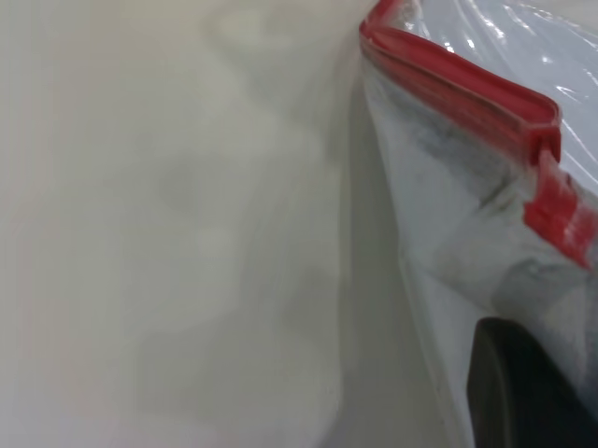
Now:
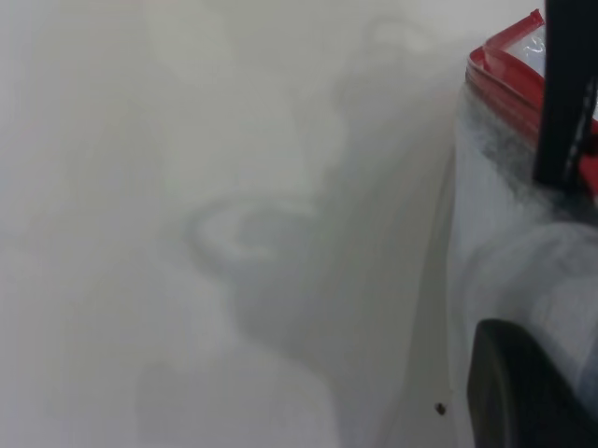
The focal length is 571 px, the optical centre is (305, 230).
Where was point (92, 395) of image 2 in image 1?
[99, 283]
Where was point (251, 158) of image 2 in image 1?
[241, 56]
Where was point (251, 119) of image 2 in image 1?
[239, 17]
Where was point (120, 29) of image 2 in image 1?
out of view
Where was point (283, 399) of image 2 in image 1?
[285, 281]
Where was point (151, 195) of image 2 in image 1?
[142, 96]
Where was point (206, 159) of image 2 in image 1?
[195, 58]
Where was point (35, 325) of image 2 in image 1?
[38, 222]
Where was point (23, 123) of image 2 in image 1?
[8, 31]
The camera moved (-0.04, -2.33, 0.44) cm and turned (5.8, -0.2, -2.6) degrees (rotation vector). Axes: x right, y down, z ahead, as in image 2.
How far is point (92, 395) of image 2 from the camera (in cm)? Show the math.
Match in image 1: (99, 283)
Lens distortion: small
Corrected for the turn = (99, 283) rotated by (-5.8, 0.2, 2.6) degrees = (95, 332)
Shift in y = 332 - 395 = -63 px
Pixels from centre = 332 - 230 = 102 px
Depth = (focal length * move down - pixels from centre * move ahead) / shift = (571 * (-2.33) - 102 * 0.44) / (-63) = (-1330.43 - 44.88) / (-63) = -1375.31 / (-63) = 21.8 cm
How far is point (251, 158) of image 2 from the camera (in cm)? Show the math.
Match in image 1: (241, 56)
Lens distortion: small
Corrected for the turn = (241, 56) rotated by (-5.8, 0.2, 2.6) degrees = (251, 115)
Shift in y = 115 - 158 = -43 px
Pixels from centre = 115 - 230 = -115 px
Depth = (focal length * move down - pixels from centre * move ahead) / shift = (571 * (-2.33) - (-115) * 0.44) / (-43) = (-1330.43 - (-50.6)) / (-43) = -1279.83 / (-43) = 29.8 cm
